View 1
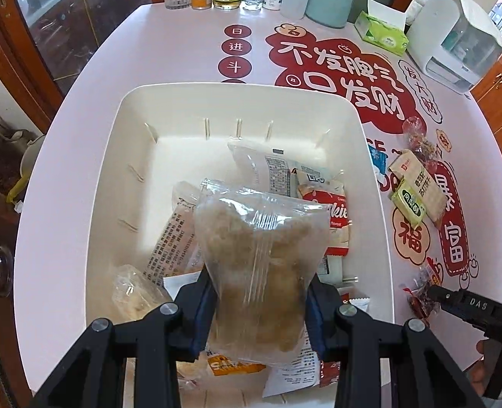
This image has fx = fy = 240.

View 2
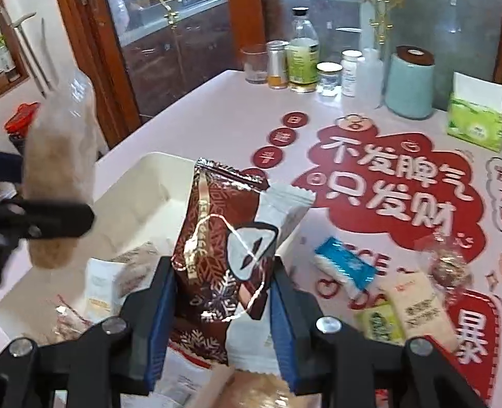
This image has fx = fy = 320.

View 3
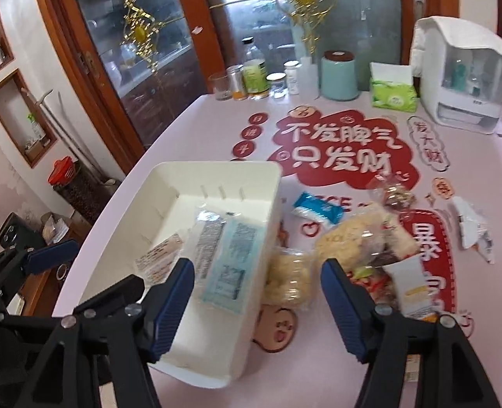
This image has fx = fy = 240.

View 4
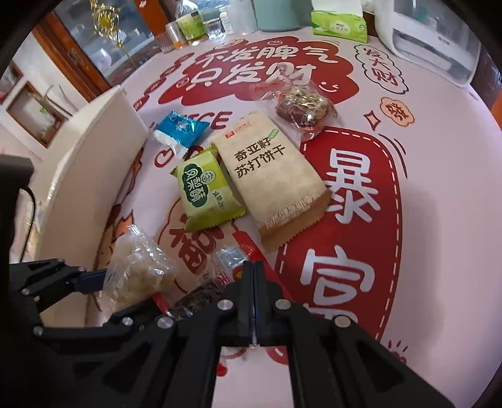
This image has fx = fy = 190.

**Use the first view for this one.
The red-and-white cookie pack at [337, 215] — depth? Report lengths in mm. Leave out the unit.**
220

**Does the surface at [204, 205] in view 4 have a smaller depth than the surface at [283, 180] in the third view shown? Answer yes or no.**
yes

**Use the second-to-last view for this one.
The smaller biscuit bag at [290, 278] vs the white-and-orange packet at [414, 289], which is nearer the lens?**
white-and-orange packet

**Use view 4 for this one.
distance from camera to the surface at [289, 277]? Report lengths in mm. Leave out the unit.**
127

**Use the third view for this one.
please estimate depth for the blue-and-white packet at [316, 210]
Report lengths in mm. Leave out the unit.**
365

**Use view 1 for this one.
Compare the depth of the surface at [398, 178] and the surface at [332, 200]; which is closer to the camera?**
surface at [332, 200]

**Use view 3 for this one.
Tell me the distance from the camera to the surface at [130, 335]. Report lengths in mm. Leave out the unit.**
64

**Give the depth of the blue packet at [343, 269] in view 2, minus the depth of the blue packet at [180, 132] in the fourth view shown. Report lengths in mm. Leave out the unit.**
171

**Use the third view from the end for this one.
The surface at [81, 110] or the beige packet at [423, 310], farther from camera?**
beige packet at [423, 310]

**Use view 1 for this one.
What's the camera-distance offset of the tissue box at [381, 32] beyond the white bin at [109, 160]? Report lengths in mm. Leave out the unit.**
225

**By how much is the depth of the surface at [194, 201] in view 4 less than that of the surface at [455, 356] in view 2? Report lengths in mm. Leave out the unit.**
122

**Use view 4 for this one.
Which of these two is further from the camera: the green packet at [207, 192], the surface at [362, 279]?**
green packet at [207, 192]

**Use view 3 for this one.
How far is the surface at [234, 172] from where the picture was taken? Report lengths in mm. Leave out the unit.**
389

